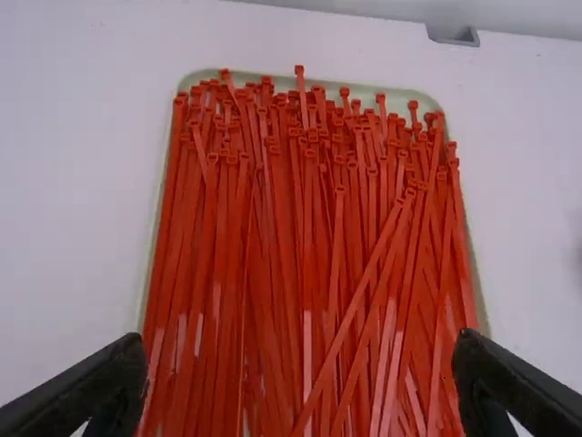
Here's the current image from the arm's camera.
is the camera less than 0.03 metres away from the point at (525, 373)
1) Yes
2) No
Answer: 2
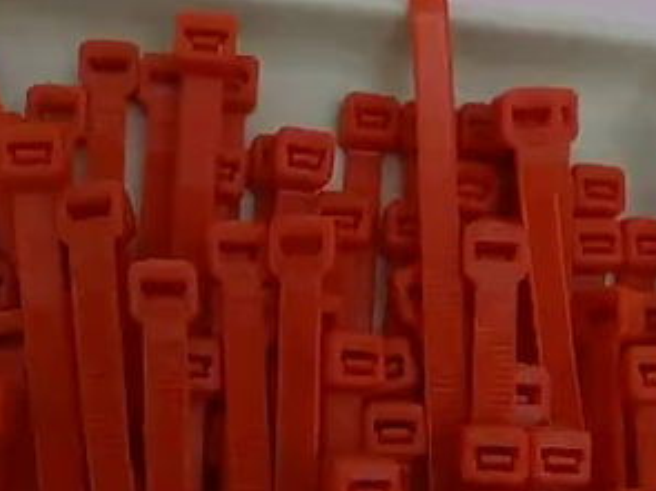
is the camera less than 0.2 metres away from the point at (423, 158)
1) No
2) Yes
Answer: 2
